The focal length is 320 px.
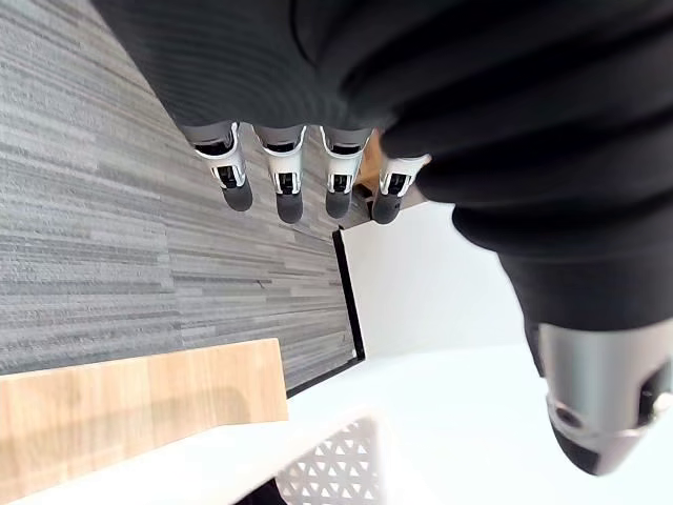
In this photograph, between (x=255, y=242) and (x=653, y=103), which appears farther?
(x=255, y=242)

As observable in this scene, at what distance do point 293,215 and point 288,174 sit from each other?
1.32 inches

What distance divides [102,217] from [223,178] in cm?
69.1

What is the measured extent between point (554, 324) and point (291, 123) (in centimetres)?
8.2

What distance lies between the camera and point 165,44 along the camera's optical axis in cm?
6.6

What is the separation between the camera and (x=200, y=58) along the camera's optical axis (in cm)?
6.9

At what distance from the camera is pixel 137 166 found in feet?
2.510

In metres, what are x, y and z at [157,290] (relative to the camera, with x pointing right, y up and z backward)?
(-0.436, -0.060, -0.735)

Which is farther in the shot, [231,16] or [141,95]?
[141,95]

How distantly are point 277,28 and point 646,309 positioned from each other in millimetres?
86

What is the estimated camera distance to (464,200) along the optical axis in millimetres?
68

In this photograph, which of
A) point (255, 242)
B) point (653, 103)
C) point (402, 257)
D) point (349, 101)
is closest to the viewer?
point (653, 103)

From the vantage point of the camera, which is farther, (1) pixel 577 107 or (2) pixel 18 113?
(2) pixel 18 113

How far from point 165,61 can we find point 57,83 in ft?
2.868

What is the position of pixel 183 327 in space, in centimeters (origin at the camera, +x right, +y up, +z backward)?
(-39.2, -15.2, -76.9)

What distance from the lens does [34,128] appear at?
1.960 feet

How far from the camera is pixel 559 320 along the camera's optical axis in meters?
0.062

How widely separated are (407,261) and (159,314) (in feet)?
3.382

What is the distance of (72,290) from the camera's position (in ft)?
1.934

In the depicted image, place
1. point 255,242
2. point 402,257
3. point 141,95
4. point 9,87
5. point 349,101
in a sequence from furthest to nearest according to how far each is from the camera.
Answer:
point 402,257, point 255,242, point 141,95, point 9,87, point 349,101

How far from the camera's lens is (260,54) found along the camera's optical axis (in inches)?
2.55

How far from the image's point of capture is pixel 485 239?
0.073 m

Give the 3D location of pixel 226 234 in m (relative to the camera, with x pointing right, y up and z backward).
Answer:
(-0.357, 0.093, -0.954)
